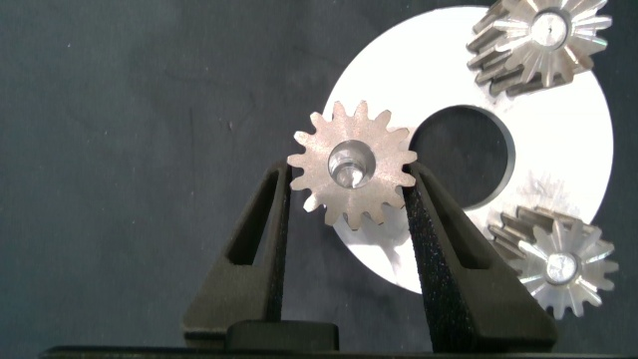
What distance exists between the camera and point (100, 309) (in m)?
0.180

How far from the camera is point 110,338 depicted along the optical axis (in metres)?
0.181

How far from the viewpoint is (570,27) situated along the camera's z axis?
125 mm

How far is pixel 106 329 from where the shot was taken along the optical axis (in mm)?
181

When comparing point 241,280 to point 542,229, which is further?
point 542,229

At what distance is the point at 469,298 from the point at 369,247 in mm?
97

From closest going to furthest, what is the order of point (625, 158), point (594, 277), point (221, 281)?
point (221, 281) < point (594, 277) < point (625, 158)

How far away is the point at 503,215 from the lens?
0.157m

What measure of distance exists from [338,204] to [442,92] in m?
0.090

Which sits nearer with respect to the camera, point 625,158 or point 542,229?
point 542,229

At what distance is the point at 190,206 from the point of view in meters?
0.172

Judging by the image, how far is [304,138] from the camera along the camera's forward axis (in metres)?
0.111

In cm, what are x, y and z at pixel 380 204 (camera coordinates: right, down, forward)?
(2.0, 0.8, 10.7)

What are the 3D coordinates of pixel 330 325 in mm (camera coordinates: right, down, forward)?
(2, 28, 63)

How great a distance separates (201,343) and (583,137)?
0.187 meters

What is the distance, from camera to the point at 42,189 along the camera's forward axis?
0.175 metres

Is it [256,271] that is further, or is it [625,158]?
[625,158]

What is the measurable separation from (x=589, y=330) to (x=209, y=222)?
0.209 metres

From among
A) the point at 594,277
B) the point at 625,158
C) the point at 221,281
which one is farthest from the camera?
the point at 625,158

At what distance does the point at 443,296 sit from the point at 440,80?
11.2 cm

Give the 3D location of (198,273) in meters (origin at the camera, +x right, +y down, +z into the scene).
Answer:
(-0.065, 0.051, 0.175)

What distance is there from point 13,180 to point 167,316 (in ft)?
0.369

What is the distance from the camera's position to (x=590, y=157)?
15.8 cm
